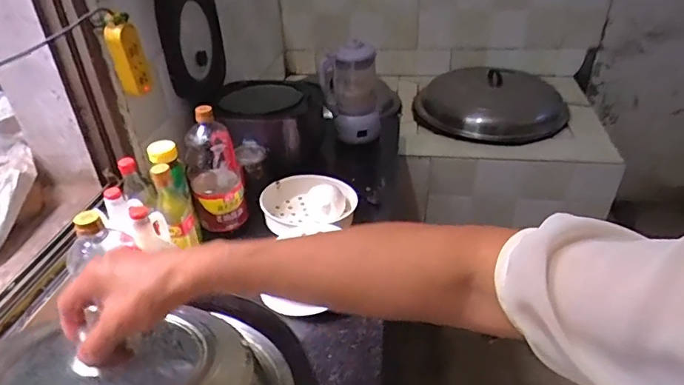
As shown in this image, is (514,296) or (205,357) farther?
(205,357)

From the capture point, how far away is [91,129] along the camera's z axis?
971 millimetres

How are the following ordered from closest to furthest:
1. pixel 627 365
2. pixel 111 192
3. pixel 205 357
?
pixel 627 365, pixel 205 357, pixel 111 192

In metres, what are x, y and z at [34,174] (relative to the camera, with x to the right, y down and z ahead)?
(-0.619, -0.037, 0.964)

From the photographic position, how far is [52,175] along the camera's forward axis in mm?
1063

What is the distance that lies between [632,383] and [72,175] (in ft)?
3.644

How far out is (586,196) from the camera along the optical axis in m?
1.543

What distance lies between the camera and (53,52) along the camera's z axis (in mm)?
881

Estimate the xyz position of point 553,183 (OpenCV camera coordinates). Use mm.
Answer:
(659, -29, 1492)

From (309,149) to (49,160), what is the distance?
670mm

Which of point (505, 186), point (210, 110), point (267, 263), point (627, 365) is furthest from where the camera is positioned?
point (505, 186)

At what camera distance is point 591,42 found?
1874 mm

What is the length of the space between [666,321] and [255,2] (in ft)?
4.881

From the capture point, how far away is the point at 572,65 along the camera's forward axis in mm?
1970

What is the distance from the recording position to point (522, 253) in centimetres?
31.3

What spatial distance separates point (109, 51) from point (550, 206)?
1.345 m

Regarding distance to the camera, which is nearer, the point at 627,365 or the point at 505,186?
the point at 627,365

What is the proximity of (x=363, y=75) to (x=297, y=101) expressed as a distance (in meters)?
0.190

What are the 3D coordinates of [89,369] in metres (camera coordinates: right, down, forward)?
(-0.212, 0.148, 0.401)

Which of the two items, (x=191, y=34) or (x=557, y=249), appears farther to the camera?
(x=191, y=34)

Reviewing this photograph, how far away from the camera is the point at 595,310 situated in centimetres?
27.6

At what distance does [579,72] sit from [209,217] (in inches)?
65.04

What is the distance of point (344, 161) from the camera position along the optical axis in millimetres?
1477
